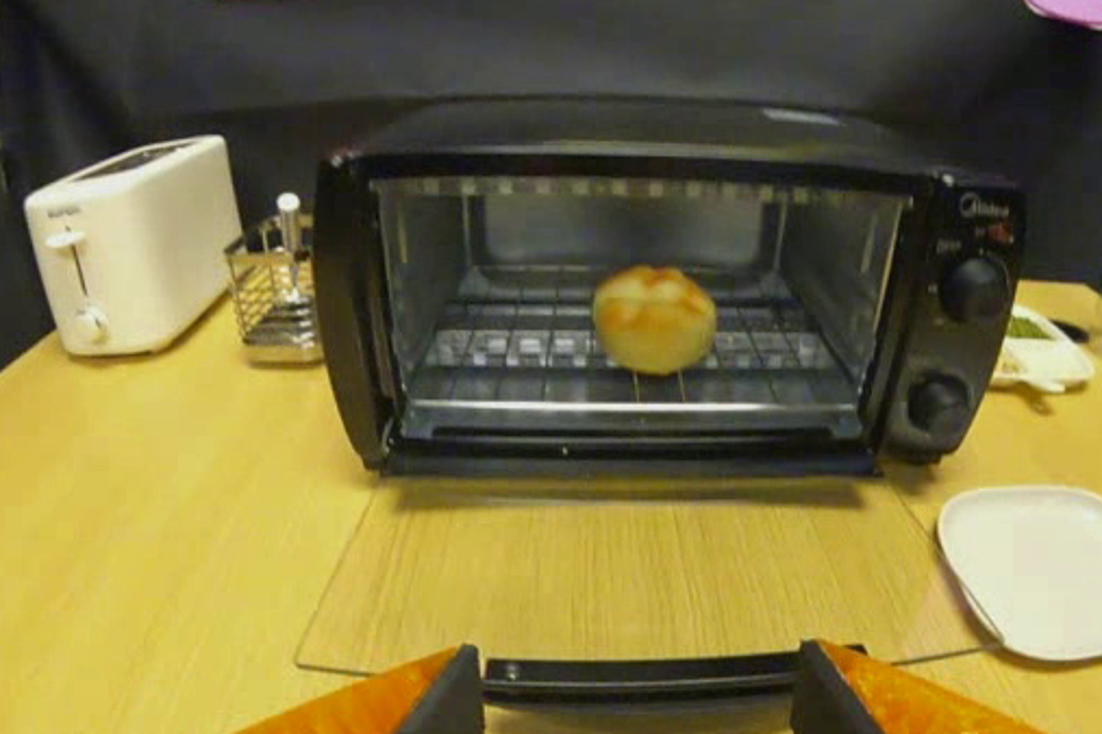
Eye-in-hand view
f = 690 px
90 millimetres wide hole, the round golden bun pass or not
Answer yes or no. yes
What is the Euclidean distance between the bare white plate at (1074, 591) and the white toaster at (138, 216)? ~644 millimetres
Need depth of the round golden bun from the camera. ~355 millimetres
